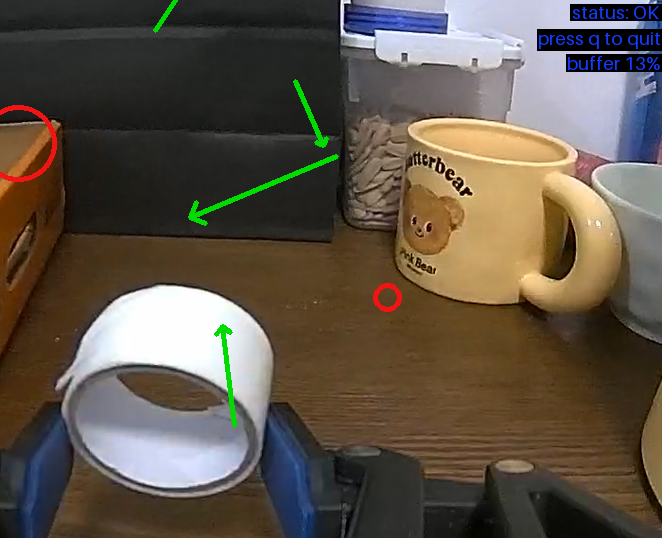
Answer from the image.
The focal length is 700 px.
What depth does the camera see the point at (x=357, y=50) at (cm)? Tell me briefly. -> Looks like 39.3 cm.
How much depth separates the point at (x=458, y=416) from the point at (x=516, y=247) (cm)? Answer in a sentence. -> The point at (x=516, y=247) is farther by 7.9 cm.
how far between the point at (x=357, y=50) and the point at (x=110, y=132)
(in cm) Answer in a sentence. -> My estimate is 15.4 cm.
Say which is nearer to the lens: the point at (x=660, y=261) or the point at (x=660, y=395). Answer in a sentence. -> The point at (x=660, y=395) is closest.
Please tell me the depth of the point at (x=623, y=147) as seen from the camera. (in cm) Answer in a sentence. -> It's roughly 54.1 cm from the lens.
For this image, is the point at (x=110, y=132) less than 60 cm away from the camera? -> yes
